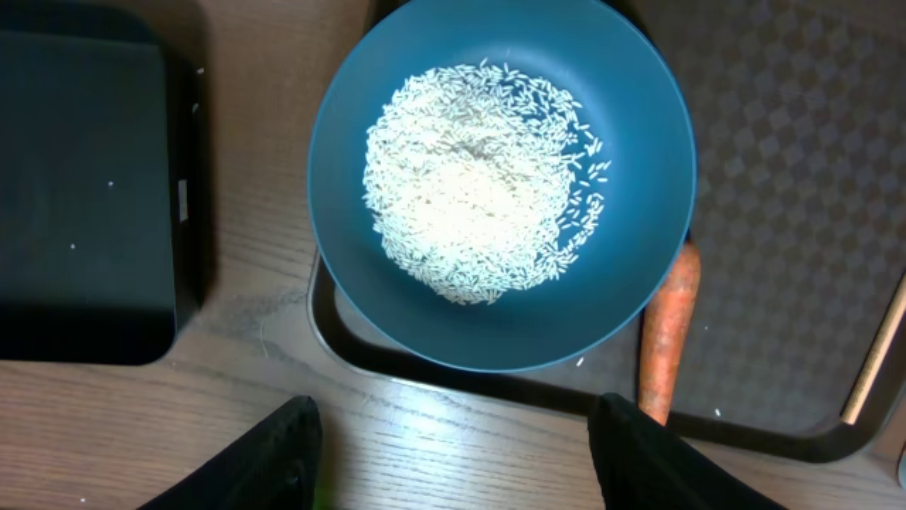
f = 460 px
In normalised coordinates running from -1 at the left edge to +1 at the right edge, is the black tray at [800, 211]'s horizontal coordinate negative or positive? positive
Where should a robot be, right or left of the carrot, to pull it away from the side edge of the picture it's nearest? left
If an object sitting exactly at the photo's centre swapped places with the carrot, which way would that object move, right or left? right
